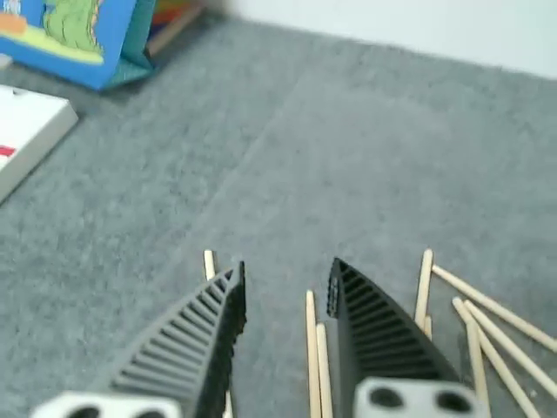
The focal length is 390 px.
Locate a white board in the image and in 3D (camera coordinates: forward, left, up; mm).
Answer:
(26, 131), at (320, 203, 64)

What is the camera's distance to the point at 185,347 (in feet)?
0.29

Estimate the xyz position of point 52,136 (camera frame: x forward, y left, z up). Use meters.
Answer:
(0.335, 0.191, 0.062)

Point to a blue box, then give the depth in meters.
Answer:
[78,35], 0.358 meters

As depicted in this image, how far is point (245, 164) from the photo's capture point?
1.070 ft

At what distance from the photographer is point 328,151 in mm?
333

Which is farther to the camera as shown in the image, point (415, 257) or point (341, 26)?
point (341, 26)

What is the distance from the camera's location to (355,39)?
1.442 ft

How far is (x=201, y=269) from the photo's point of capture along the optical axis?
267mm

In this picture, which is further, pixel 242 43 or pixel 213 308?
pixel 242 43

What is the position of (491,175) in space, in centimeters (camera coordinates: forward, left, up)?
(31.4, -17.0, 2.7)

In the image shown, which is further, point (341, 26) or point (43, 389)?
point (341, 26)

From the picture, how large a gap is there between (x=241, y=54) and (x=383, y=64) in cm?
15.1

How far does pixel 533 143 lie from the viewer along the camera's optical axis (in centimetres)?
33.4

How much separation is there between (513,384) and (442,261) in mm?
82

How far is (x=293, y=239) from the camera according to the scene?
0.28 m

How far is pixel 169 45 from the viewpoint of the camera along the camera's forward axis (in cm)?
43.7

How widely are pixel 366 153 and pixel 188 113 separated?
16.7 cm

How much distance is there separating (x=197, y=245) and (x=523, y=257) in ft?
0.74
